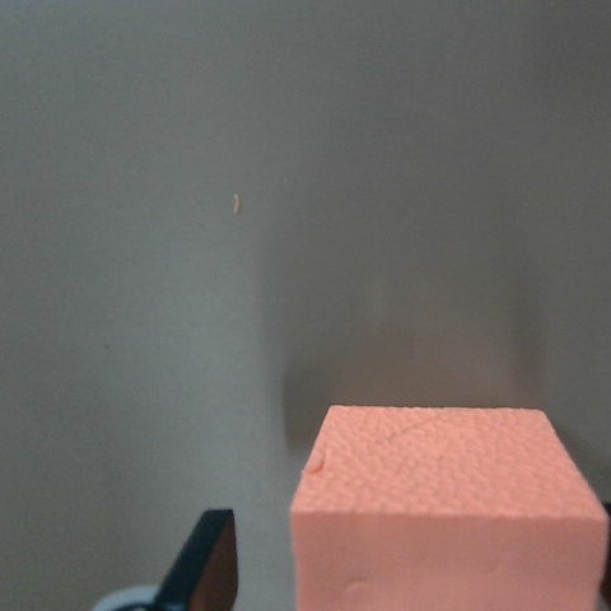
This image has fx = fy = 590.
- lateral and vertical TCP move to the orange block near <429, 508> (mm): 0 to the right, then 24 up
